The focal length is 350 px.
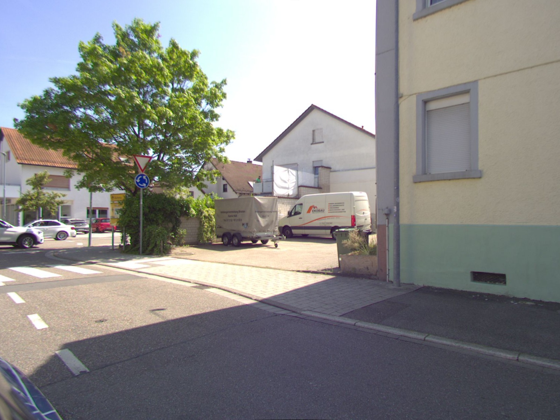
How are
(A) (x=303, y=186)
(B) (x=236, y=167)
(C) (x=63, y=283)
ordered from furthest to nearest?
(B) (x=236, y=167)
(A) (x=303, y=186)
(C) (x=63, y=283)

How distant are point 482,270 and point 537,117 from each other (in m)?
2.74

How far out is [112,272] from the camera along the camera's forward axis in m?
10.5

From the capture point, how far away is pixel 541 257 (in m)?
5.60

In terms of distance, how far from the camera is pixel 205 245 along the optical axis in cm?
1814

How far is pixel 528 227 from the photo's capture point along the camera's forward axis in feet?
18.9

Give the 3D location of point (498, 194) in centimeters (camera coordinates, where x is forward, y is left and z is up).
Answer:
(612, -396, 27)

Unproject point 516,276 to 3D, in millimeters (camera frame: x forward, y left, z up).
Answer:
(5864, -4110, -1124)

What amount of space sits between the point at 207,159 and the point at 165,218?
336 centimetres

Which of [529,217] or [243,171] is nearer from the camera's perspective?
[529,217]

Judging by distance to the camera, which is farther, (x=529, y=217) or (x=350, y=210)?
(x=350, y=210)

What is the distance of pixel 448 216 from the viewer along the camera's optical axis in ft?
22.0

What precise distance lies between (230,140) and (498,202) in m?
14.4

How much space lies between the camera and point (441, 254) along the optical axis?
6756mm

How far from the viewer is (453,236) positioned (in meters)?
6.62

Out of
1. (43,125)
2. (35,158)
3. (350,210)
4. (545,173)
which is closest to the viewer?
(545,173)

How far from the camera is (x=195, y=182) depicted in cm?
1567

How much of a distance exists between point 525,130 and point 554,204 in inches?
51.8

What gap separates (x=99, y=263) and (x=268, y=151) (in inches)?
815

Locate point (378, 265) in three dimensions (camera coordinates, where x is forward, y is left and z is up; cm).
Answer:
(793, -227, -124)

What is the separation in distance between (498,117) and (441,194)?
5.45 ft

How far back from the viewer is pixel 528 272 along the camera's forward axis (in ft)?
18.7

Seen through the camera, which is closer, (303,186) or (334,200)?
(334,200)
